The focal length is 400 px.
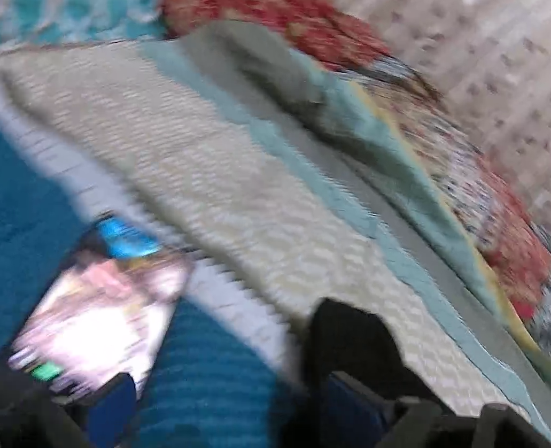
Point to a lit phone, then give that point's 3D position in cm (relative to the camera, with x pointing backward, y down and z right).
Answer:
(102, 321), at (-19.7, 5.1, -9.3)

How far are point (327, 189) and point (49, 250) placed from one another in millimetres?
431

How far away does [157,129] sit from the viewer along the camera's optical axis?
1.290ft

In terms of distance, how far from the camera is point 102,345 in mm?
186

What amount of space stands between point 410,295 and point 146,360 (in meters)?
0.410

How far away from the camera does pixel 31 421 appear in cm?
7.3

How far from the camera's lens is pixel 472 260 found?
683 millimetres

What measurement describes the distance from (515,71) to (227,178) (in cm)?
124.4

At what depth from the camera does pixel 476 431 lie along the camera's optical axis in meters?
0.074

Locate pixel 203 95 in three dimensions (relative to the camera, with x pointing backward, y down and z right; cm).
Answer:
(-53.9, -18.3, -9.6)

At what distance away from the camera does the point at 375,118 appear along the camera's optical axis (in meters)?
0.713

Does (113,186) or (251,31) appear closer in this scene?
(113,186)

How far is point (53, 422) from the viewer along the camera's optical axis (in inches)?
2.81

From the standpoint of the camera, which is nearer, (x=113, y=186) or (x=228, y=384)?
(x=228, y=384)

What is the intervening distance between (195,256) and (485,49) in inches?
51.44

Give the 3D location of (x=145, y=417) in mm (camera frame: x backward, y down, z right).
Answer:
(-171, 93, -63)

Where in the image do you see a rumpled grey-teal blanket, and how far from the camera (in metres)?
(332,96), 0.712 metres

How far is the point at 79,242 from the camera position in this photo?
226 millimetres

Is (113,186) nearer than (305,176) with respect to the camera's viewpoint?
Yes
